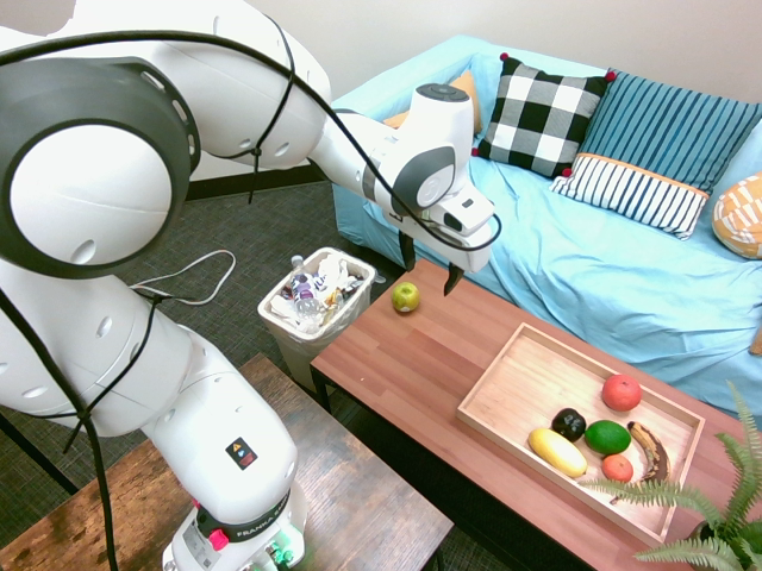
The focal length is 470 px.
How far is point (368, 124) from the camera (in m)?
0.596
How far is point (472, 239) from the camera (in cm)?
67.0
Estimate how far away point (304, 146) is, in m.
0.384
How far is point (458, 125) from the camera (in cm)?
58.6
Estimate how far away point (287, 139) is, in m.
0.367
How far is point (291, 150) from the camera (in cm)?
38.0
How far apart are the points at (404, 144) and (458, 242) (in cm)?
20.1
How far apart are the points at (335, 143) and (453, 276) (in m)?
0.301
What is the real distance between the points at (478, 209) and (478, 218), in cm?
1.4
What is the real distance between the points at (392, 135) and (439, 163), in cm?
6.9
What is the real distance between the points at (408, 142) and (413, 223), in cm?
21.3
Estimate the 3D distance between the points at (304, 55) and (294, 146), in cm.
6.8
